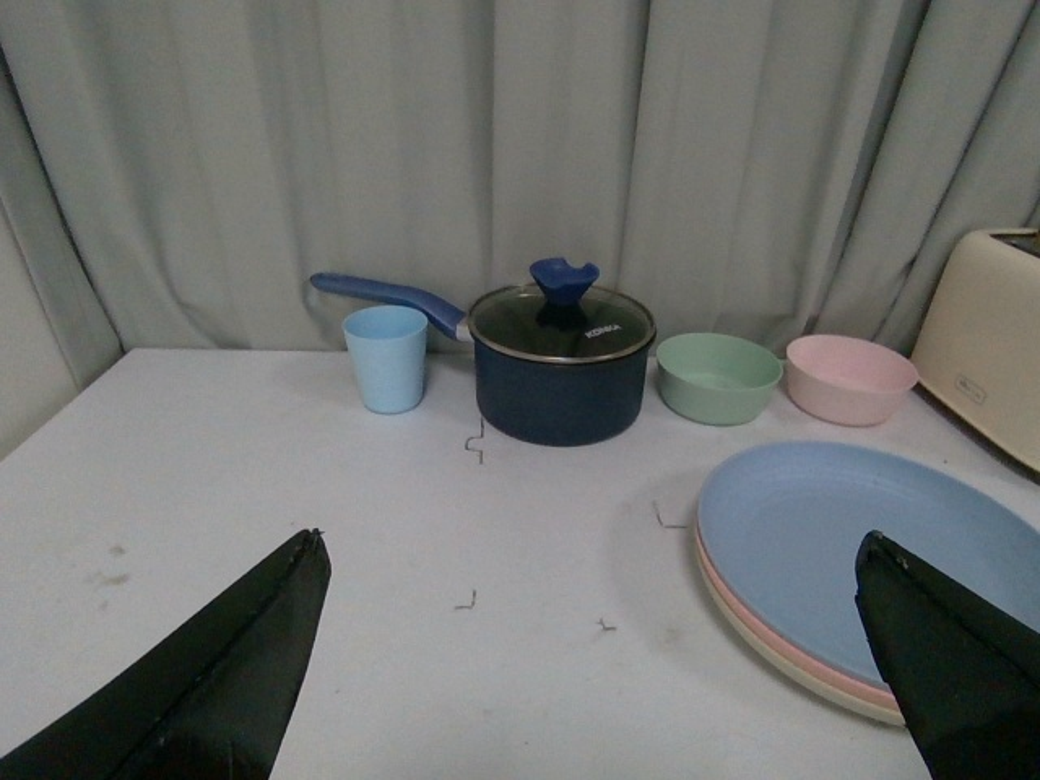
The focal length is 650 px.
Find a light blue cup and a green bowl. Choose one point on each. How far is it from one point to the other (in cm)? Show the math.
Light blue cup: at (384, 333), depth: about 62.0 cm
Green bowl: at (702, 389), depth: about 58.6 cm
Gap in the image plane: about 29.9 cm
Depth gap = 62.0 - 58.6 = 3.4 cm
Distance = sqrt(gap in the image plane^2 + depth gap^2) = sqrt(29.9^2 + 3.4^2) = 30.1 cm
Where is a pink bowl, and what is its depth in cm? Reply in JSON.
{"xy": [862, 366], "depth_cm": 66.8}
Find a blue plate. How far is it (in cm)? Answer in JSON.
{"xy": [788, 511], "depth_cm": 48.0}
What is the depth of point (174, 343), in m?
0.71
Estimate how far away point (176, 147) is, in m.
0.58
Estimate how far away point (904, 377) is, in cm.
62.6
